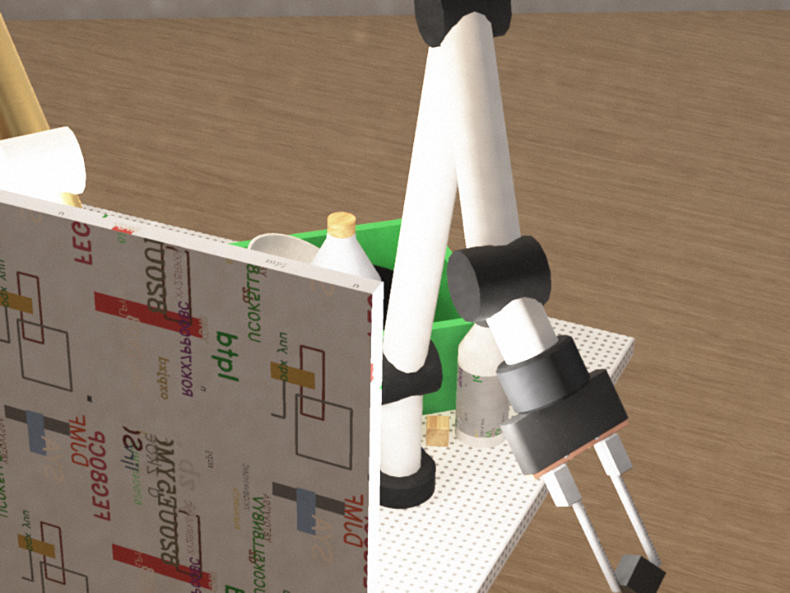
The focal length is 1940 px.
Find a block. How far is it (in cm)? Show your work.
Location: (638, 575)
Edges: (617, 566), (658, 587)
Size in pixels = sqrt((658 - 617)**2 + (587 - 566)**2) = 46 px
Physical size ~ 4.0 cm
Depth = focal length * physical size / size in pixels = 1940 * 4.0 / 46 = 168.7 cm
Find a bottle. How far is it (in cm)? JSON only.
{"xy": [480, 389], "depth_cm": 222.1}
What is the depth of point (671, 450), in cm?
367.3
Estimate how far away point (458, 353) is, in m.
2.23
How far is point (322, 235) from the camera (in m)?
2.44
